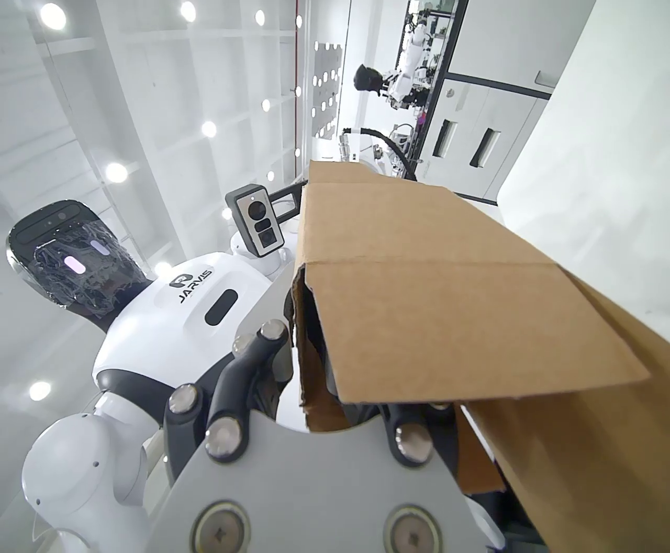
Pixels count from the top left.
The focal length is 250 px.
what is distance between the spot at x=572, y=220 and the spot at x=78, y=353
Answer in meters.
A straight line from the spot at x=572, y=220 to the spot at x=78, y=353 would be 3.94m long.
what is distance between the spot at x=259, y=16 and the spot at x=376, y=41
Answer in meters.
A straight line from the spot at x=259, y=16 to the spot at x=376, y=41 would be 2.59m long.
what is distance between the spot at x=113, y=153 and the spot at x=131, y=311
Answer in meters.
A straight line from the spot at x=113, y=153 to the spot at x=131, y=311 would be 3.27m long.
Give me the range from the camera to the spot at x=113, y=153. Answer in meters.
Seen from the camera, the spot at x=113, y=153 lies at a depth of 2.61m.
